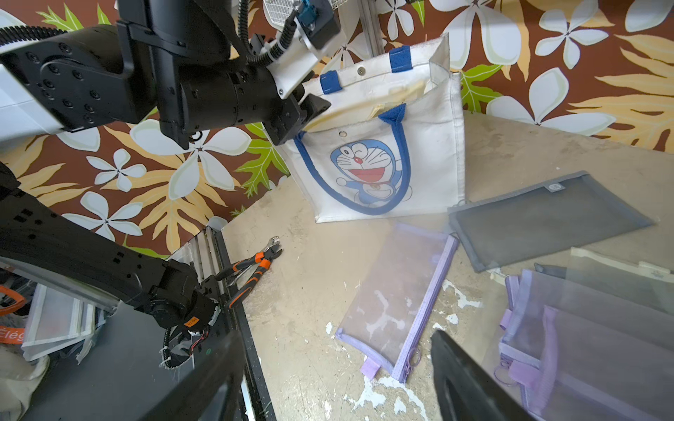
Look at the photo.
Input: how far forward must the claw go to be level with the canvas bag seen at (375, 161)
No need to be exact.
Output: 33 centimeters
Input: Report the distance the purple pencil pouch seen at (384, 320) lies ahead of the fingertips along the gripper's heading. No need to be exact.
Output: 20 centimeters
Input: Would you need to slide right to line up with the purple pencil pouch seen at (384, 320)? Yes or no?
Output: yes
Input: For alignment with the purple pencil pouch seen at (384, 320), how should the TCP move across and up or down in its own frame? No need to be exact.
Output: right 8 centimeters, down 22 centimeters
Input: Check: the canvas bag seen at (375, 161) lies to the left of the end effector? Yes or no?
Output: no
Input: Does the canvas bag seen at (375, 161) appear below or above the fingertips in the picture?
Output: above
